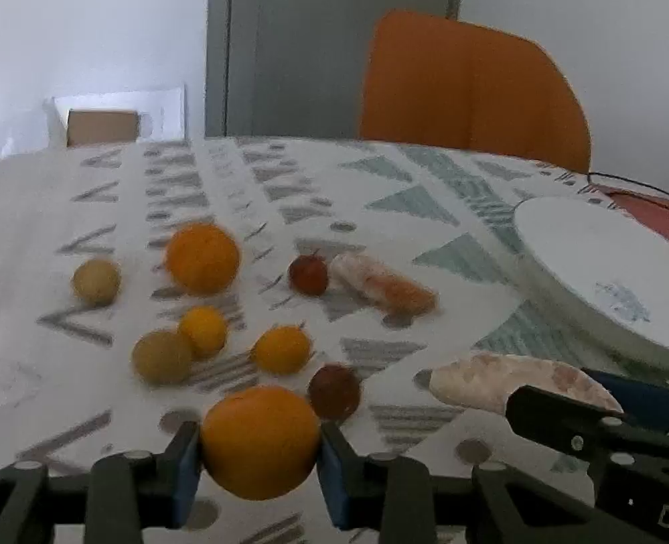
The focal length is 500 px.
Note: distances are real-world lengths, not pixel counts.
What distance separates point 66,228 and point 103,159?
5.77 inches

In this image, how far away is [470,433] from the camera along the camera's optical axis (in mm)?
219

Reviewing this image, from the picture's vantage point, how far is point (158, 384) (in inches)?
8.41

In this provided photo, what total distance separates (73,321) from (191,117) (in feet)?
4.997

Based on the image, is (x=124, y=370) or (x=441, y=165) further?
(x=441, y=165)

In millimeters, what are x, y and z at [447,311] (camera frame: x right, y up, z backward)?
(69, -23, -298)

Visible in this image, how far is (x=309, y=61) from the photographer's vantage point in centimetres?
161.1

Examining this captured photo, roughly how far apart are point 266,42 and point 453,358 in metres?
1.537

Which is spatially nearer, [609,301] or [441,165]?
[609,301]

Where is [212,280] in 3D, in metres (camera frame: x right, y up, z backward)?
(-0.067, -0.004, -0.270)

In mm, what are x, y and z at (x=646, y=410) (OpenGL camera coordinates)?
(129, -51, -168)

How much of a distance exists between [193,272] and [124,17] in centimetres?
149.7

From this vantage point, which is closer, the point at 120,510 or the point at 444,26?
the point at 120,510

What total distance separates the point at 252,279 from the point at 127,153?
249 millimetres

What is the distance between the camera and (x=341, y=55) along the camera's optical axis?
5.339 feet

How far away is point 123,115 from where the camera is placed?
1.490 meters

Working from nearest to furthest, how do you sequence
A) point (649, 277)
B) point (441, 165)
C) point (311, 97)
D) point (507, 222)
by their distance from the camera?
point (649, 277), point (507, 222), point (441, 165), point (311, 97)

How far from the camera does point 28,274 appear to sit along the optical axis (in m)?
0.269

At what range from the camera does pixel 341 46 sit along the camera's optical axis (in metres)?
1.610

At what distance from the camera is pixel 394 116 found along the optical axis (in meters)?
0.737

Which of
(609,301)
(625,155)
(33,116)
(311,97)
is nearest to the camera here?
(609,301)

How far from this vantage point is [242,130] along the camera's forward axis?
168.2 centimetres

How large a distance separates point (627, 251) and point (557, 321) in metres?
0.143
